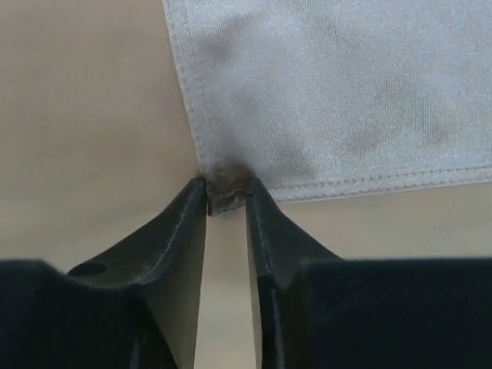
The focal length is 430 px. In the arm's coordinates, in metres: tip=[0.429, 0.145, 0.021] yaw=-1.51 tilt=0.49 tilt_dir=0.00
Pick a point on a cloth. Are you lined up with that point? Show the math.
Cloth: at (377, 27)
Where the gripper would land: (225, 181)
Offset right in the image ≈ 0.048 m
Offset up in the image ≈ 0.054 m
Image right, in the arm's axes = (cos(yaw), sin(yaw)) = (cos(-1.51), sin(-1.51)) = (0.061, -0.998)
Image up, in the arm's axes = (-sin(yaw), cos(yaw)) = (0.998, 0.061)
Move = offset right × image right + offset up × image up = 0.048 × (0.061, -0.998) + 0.054 × (0.998, 0.061) = (0.057, -0.045) m
Goal = tip + move = (0.429, 0.145) + (0.057, -0.045) = (0.486, 0.100) m
Length of the move = √(0.057² + (-0.045)²) = 0.073 m
Lined up (within 0.02 m)? 0.073 ≥ 0.02, so no
